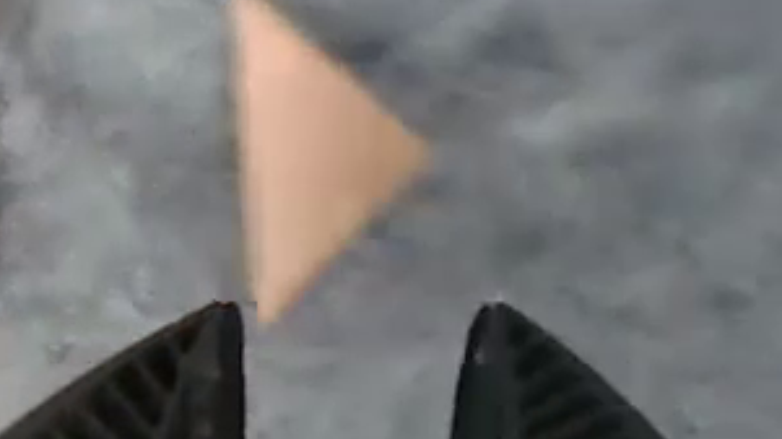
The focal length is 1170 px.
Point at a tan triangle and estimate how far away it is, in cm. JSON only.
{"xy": [331, 157], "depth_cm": 15.7}
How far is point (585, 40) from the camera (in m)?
0.168
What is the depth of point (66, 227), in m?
0.164
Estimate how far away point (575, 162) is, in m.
0.170
